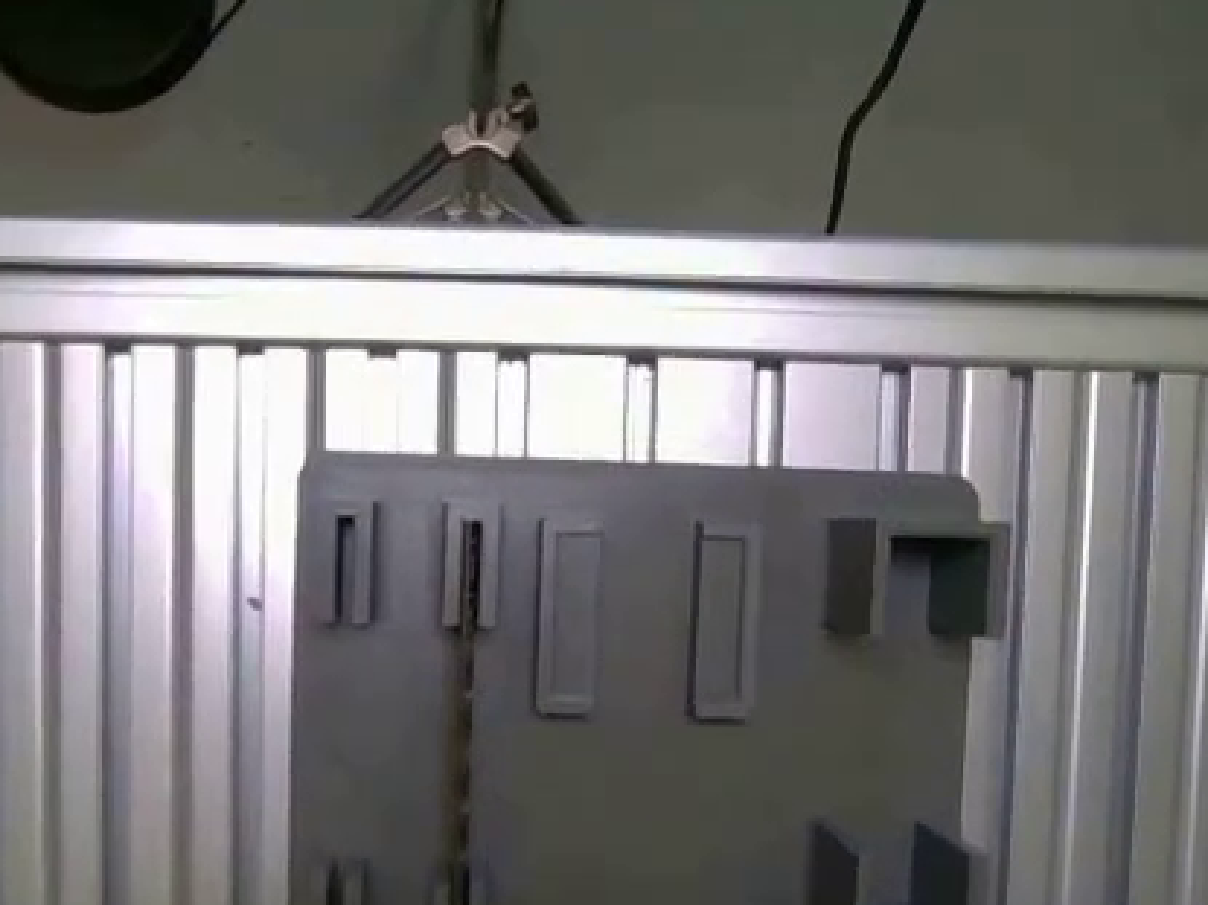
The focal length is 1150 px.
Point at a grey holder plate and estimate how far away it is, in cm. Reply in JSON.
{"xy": [720, 696], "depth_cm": 34.3}
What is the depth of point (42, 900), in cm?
35.3
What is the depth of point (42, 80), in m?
1.093
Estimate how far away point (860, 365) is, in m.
0.353
